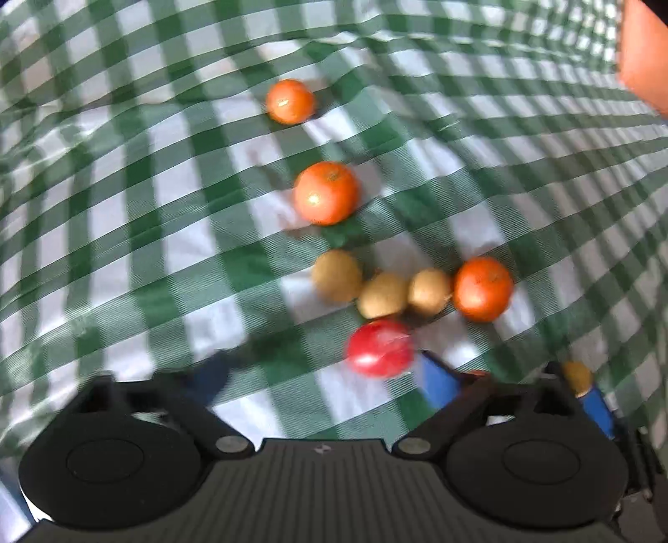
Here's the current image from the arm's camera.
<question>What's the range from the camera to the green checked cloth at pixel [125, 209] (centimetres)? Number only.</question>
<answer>18.8</answer>
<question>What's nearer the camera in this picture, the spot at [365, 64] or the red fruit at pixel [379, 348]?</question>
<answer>red fruit at pixel [379, 348]</answer>
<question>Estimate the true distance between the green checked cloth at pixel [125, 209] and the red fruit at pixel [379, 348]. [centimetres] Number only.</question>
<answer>19.5</answer>
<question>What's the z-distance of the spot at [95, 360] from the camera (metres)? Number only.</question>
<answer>0.151</answer>
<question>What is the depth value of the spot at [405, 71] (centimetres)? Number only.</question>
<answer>23.1</answer>
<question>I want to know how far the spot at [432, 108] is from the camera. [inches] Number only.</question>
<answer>8.6</answer>
